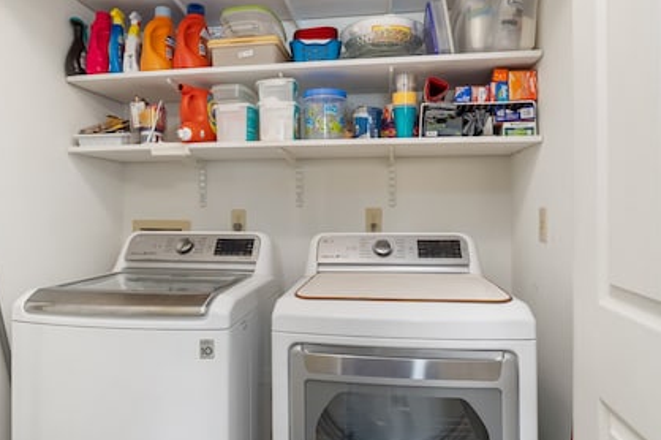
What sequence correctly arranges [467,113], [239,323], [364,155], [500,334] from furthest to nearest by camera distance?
1. [364,155]
2. [467,113]
3. [239,323]
4. [500,334]

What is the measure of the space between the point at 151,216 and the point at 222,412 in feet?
4.14

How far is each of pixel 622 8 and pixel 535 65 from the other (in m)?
0.98

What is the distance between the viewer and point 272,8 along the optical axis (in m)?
2.00

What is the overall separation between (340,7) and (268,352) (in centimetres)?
153

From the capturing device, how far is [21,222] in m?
1.58

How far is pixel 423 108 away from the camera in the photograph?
5.59 ft

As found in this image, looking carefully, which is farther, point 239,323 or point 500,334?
point 239,323

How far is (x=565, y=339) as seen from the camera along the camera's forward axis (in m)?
1.42

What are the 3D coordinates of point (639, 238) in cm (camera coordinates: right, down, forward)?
(48, 3, 73)

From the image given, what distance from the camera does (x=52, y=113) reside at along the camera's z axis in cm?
175

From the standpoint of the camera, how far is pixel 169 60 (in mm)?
1835

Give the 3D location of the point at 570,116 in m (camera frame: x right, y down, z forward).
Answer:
(0.69, -0.30, 1.35)

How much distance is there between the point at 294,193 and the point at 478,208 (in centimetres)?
85

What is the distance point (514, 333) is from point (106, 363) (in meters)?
1.16

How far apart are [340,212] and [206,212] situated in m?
0.67

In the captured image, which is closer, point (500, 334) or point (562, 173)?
point (500, 334)

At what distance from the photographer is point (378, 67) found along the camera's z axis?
1698 millimetres

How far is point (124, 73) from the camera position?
179cm

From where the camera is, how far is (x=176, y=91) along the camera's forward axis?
2003 mm

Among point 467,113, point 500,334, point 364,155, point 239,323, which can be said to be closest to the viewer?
point 500,334

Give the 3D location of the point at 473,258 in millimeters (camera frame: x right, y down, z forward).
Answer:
(554, 148, 1806)
